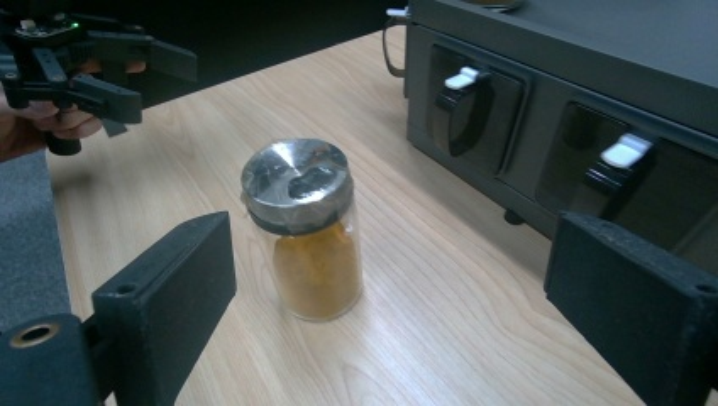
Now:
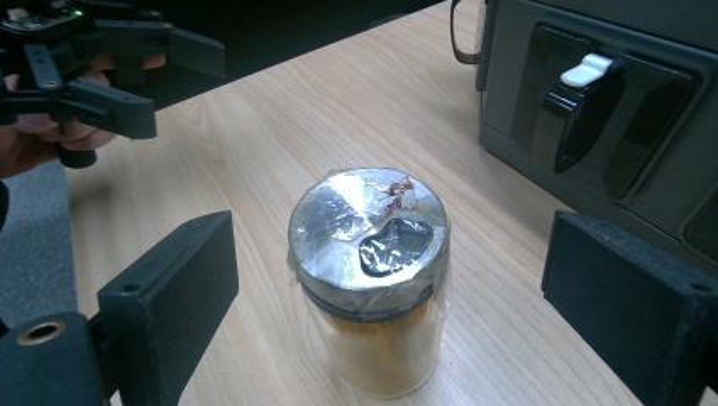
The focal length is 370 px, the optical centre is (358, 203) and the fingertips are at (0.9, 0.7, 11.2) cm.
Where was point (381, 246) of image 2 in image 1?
[303, 182]
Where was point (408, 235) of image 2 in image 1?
[321, 176]
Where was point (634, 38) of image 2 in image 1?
[490, 56]
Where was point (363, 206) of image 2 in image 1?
[293, 161]
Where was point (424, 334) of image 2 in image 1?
[341, 255]
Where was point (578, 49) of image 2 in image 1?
[458, 64]
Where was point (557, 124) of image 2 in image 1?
[445, 116]
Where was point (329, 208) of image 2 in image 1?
[270, 162]
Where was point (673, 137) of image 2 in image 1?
[520, 127]
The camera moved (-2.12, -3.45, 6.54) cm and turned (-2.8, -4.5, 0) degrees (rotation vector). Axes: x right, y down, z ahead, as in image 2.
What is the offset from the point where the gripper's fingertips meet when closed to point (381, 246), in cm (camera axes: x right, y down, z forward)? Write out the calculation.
Match in image 1: (303, 182)
Lens distortion: small
With the camera's turn undone = (303, 182) rotated by (2.8, 4.5, 0) degrees = (332, 164)
Disparity in y = 164 - 246 = -82 px
Pixels from centre = 164 - 203 = -39 px
Depth = (focal length × move down - pixels from centre × move ahead) / disparity = (370 × (-3.45) - (-39) × 6.54) / (-82) = (-1276.5 - (-255.06)) / (-82) = -1021.44 / (-82) = 12.5 cm
Right of the camera = (x - centre x) × depth / focal length = (381 - 358) × 12.5 / 370 = 0.8 cm
Down from the camera = (y - centre y) × depth / focal length = (246 - 203) × 12.5 / 370 = 1.5 cm
Offset = (right, down, depth) - fingertips = (0.8, 1.5, 12.5) - (0.9, 0.7, 11.2) = (-0.1, 0.8, 1.3) cm
Would the fingertips close on that exact spot? maybe
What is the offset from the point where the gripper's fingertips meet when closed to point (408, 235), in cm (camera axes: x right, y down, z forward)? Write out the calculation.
Match in image 1: (321, 176)
Lens distortion: small
With the camera's turn undone = (321, 176) rotated by (2.8, 4.5, 0) degrees = (350, 158)
Disparity in y = 158 - 235 = -77 px
Pixels from centre = 158 - 203 = -45 px
Depth = (focal length × move down - pixels from centre × move ahead) / disparity = (370 × (-3.45) - (-45) × 6.54) / (-77) = (-1276.5 - (-294.3)) / (-77) = -982.2 / (-77) = 12.8 cm
Right of the camera = (x - centre x) × depth / focal length = (408 - 358) × 12.8 / 370 = 1.7 cm
Down from the camera = (y - centre y) × depth / focal length = (235 - 203) × 12.8 / 370 = 1.1 cm
Offset = (right, down, depth) - fingertips = (1.7, 1.1, 12.8) - (0.9, 0.7, 11.2) = (0.8, 0.4, 1.6) cm
Would the fingertips close on that exact spot? maybe
